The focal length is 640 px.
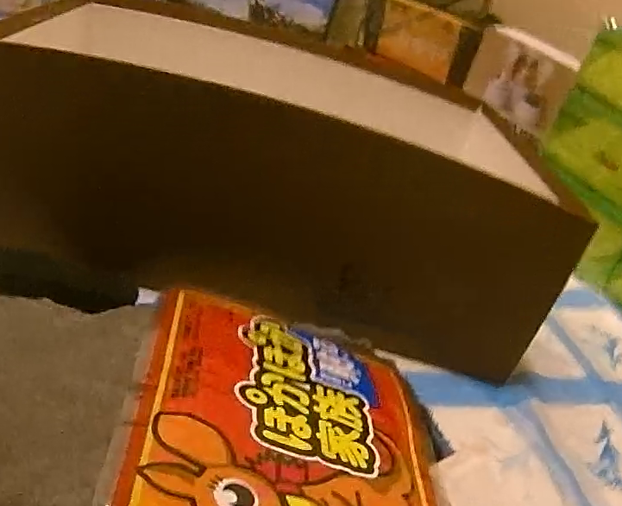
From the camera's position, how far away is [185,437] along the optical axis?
0.170m

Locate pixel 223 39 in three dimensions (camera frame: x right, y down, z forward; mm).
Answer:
(-67, -179, 512)

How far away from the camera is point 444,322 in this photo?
1.141ft

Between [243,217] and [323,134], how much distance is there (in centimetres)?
5.8

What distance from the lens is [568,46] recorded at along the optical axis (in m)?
1.385

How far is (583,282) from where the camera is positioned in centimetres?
58.0

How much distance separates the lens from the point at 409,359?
1.176 ft

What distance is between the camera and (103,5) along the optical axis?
1.619ft

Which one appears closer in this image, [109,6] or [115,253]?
[115,253]

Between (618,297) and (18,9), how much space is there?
2.771 ft

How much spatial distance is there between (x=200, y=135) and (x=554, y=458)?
0.248 metres

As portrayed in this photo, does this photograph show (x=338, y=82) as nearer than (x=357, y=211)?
No

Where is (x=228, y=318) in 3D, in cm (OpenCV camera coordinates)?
(-3.1, 2.4, 24.1)

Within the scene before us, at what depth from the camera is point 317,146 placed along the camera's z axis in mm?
303

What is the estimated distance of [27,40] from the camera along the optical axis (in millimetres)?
369

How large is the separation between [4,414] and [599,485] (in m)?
0.301

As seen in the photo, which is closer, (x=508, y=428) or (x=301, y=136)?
(x=301, y=136)
